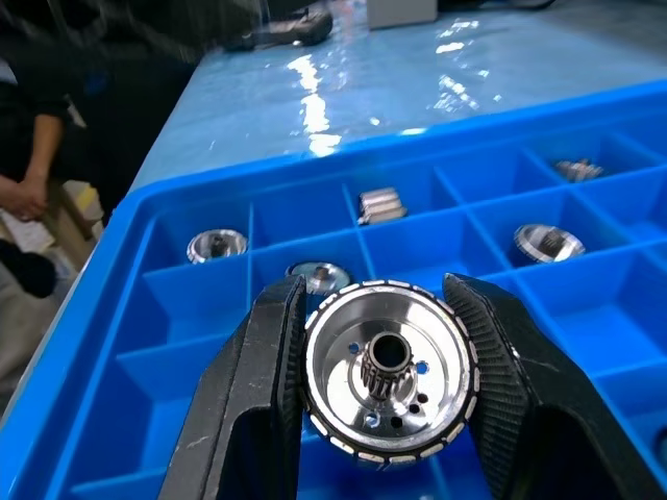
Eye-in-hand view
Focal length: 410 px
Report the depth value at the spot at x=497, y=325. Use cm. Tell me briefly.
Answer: Estimated at 7.3 cm.
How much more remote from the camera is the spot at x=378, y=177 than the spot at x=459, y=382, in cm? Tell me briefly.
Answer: Around 14.8 cm, I think.
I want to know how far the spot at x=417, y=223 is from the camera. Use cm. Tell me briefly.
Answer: Close to 19.6 cm.
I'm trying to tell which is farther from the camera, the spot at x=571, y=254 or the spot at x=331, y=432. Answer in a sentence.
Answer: The spot at x=571, y=254 sits farther back.
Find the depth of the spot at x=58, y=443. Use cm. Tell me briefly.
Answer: Around 12.0 cm.
